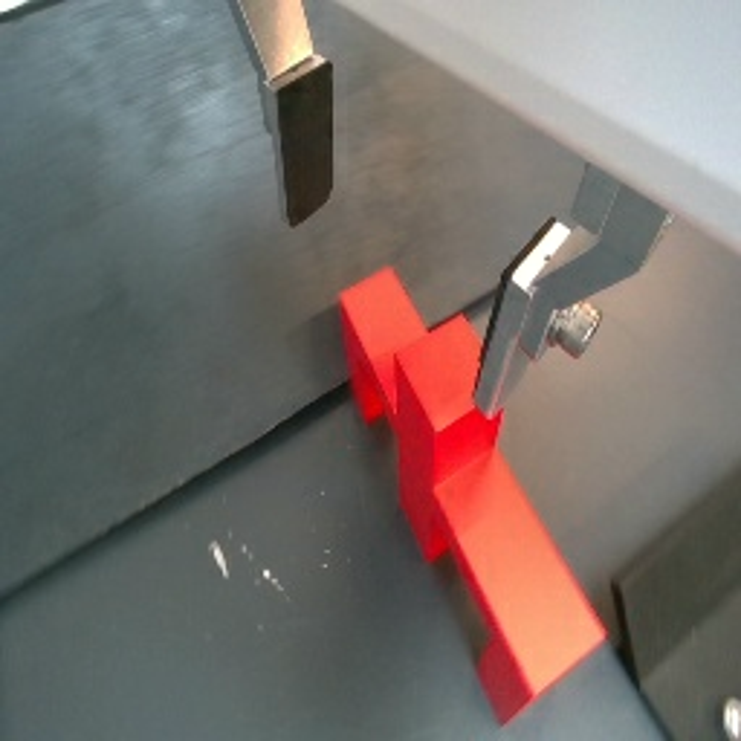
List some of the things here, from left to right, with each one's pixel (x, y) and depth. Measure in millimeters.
red plastic block: [380, 319]; 223 mm
red plastic block: [441, 426]; 156 mm
red plastic block: [539, 620]; 156 mm

